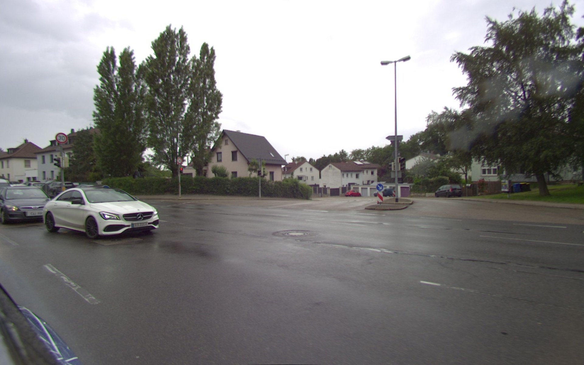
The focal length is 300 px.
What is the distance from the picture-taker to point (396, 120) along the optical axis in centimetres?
2252

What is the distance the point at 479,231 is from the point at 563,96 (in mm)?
24739

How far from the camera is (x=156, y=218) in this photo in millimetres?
9245

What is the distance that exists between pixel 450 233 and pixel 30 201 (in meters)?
15.5

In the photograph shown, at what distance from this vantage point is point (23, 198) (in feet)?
45.7

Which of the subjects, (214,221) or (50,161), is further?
(50,161)

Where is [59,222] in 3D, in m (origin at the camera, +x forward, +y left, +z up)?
(9.40, 7.05, -1.24)

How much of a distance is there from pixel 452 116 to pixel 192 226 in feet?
90.0

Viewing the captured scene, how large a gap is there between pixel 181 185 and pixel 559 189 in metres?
39.8

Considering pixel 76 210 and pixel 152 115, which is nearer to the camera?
pixel 76 210

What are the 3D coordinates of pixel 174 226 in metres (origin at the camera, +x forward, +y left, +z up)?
(10.93, 4.06, -1.58)

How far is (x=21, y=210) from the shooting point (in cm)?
1174

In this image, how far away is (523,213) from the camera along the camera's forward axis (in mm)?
14354

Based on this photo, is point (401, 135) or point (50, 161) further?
point (50, 161)

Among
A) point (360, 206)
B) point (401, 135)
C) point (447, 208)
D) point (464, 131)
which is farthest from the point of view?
point (464, 131)

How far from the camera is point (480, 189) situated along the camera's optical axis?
4015cm

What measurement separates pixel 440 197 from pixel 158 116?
36485 mm

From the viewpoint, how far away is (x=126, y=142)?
3246 cm

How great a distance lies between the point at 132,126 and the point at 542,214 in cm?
3501

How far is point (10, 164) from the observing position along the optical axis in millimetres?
65170

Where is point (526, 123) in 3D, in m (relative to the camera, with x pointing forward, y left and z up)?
(24.45, -19.28, 4.56)

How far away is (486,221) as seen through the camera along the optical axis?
1167cm

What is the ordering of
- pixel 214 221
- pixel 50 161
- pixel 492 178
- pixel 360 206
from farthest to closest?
pixel 50 161
pixel 492 178
pixel 360 206
pixel 214 221
